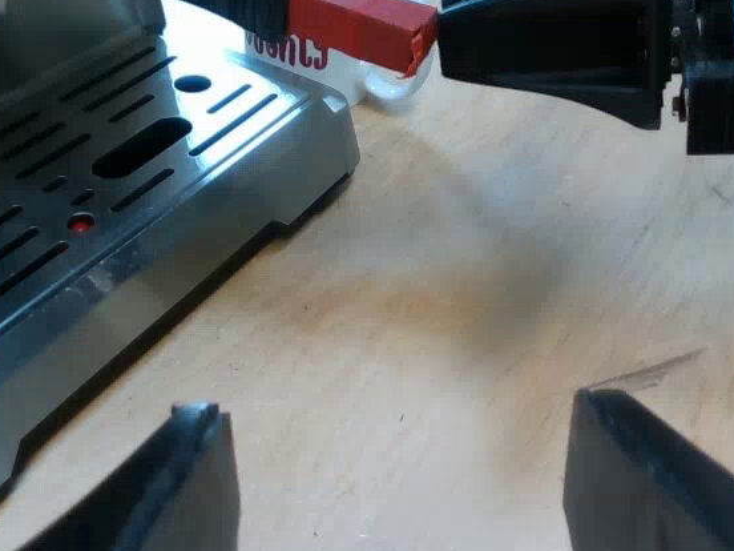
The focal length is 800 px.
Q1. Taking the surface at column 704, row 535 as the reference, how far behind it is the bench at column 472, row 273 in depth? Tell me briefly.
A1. The gap is 0.328 metres.

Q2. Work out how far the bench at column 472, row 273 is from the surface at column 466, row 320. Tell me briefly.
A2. I'd say 0.034 metres.

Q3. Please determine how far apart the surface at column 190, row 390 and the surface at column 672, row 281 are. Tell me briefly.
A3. roughly 0.244 metres

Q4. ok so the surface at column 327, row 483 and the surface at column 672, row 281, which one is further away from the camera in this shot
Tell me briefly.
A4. The surface at column 672, row 281 lies farther out.

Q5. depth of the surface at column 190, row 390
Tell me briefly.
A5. The surface at column 190, row 390 sits about 0.338 metres away.

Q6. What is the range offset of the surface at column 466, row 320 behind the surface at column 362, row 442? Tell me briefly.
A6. 0.055 metres.

